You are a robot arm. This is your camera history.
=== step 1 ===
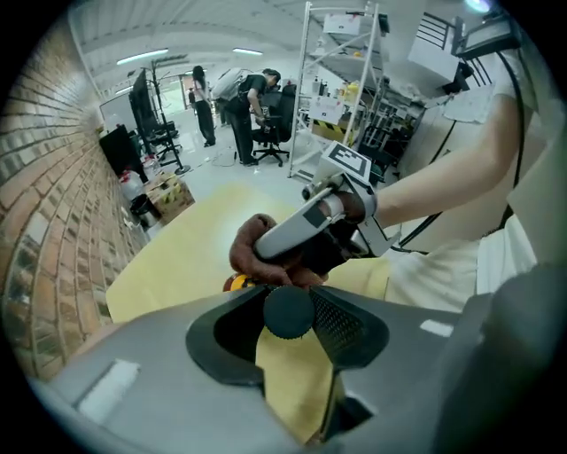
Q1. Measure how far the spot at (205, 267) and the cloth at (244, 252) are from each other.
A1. 22.9 centimetres

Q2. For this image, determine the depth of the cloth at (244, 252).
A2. 12.2 centimetres

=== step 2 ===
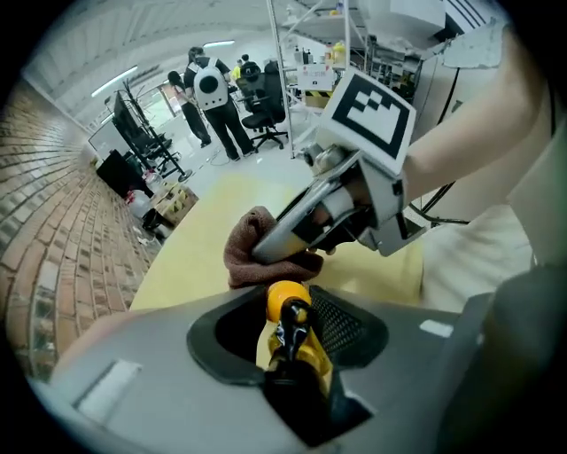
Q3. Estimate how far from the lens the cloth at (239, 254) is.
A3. 13.8 centimetres

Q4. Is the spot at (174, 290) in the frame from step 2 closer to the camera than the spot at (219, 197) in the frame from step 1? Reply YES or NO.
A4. YES

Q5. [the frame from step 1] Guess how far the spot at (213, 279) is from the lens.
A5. 26.4 centimetres

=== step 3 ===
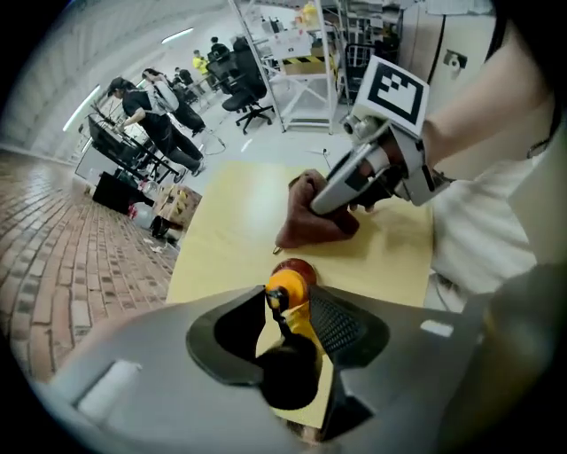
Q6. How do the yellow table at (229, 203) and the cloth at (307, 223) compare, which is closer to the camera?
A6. the cloth

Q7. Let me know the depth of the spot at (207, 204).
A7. 35.8 centimetres

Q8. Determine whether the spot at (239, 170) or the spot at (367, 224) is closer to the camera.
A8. the spot at (367, 224)

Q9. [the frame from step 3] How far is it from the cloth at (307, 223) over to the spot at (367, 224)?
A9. 14.0 centimetres

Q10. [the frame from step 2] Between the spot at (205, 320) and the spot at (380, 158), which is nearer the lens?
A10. the spot at (205, 320)

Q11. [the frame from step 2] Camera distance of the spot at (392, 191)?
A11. 9.3 centimetres

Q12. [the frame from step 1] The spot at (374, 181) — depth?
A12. 190.5 centimetres

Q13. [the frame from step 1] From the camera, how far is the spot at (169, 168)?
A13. 179.8 centimetres

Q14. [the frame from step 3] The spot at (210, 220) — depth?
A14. 33.6 centimetres

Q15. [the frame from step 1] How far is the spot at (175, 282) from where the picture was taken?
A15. 24.6 centimetres

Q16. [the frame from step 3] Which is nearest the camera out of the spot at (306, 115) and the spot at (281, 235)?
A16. the spot at (281, 235)

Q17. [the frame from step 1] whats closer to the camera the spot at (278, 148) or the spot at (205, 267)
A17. the spot at (205, 267)

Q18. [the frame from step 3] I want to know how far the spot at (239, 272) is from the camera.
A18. 27.0 centimetres

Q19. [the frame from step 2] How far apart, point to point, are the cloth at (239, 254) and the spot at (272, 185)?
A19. 25.4 centimetres

